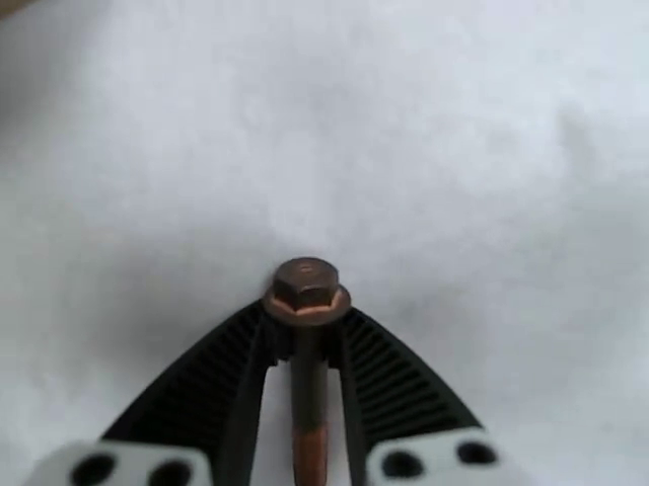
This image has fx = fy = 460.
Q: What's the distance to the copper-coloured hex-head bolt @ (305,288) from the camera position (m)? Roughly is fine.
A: ~0.12 m.
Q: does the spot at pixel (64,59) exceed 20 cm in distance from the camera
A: Nope.
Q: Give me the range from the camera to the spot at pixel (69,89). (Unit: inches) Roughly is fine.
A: ~4 in.
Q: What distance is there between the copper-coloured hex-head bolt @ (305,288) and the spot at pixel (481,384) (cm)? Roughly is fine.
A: ~7 cm.
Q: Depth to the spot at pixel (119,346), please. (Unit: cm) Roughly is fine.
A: ~14 cm.
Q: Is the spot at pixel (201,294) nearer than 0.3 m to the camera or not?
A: Yep.
